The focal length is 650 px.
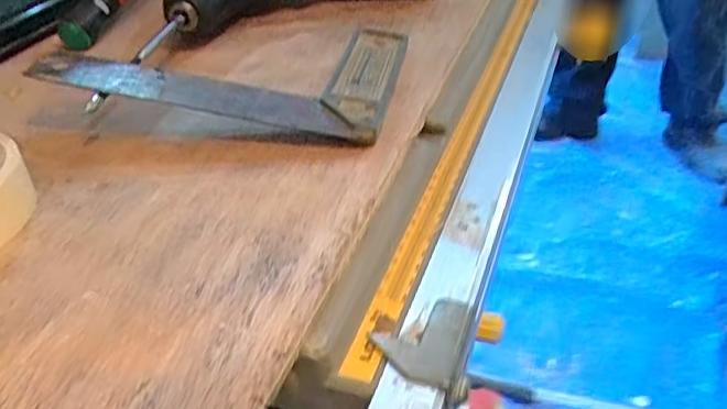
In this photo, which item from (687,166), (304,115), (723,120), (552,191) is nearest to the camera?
(304,115)

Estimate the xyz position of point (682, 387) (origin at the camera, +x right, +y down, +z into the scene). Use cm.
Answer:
(61.7, 35.5, 126.1)

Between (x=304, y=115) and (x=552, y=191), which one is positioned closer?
(x=304, y=115)

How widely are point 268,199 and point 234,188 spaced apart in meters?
0.018

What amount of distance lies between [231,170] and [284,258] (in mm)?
75

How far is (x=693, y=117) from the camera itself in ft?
7.794

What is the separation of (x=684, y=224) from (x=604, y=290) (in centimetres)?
39.7

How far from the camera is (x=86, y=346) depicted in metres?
0.227

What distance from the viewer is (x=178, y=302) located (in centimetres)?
24.3

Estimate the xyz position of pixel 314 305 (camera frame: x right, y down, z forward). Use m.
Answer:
(-0.018, 0.037, 0.239)

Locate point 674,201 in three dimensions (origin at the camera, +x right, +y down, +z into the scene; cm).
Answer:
(89.6, -0.8, 187.9)

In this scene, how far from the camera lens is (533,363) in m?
1.304

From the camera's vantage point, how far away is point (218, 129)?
1.108ft

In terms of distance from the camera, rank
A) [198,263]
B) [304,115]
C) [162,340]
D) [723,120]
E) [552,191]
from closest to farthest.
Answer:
[162,340] < [198,263] < [304,115] < [552,191] < [723,120]

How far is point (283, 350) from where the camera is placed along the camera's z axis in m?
0.220

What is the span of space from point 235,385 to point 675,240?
67.16 inches

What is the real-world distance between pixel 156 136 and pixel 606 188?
5.824ft

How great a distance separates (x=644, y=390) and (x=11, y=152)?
1.254m

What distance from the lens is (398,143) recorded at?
32.2 centimetres

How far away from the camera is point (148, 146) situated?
1.125ft

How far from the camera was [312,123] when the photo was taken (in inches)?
12.65

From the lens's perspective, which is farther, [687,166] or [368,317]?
[687,166]

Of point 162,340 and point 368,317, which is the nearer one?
point 162,340
